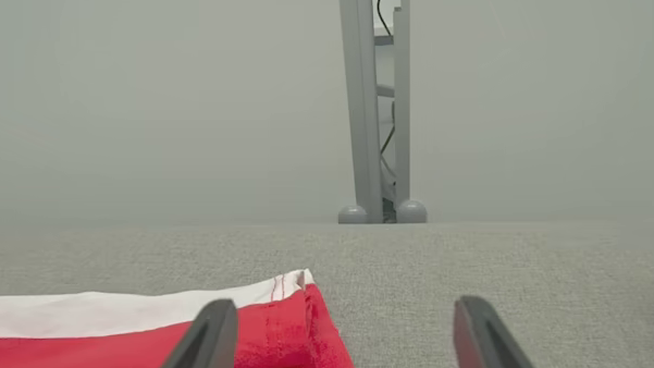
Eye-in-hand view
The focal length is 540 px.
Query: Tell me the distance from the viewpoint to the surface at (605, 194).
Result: 63.9 centimeters.
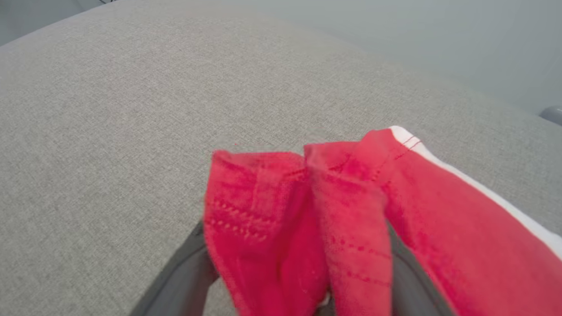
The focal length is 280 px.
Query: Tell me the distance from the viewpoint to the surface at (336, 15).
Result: 56.6 centimeters.
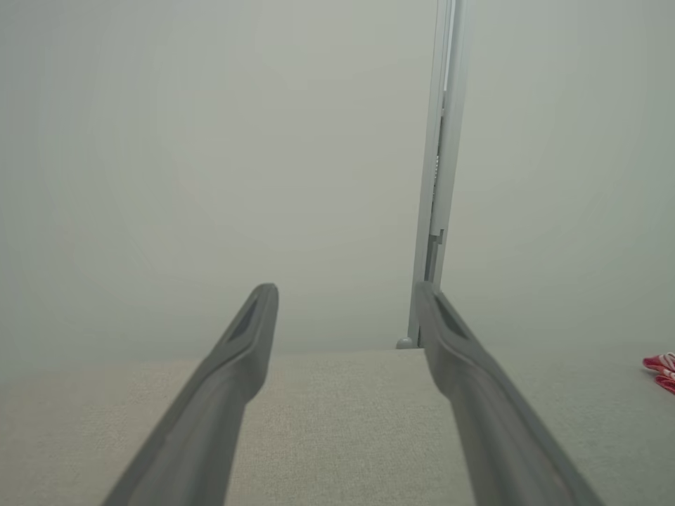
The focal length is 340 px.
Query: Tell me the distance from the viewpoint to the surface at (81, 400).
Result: 37.1 centimeters.
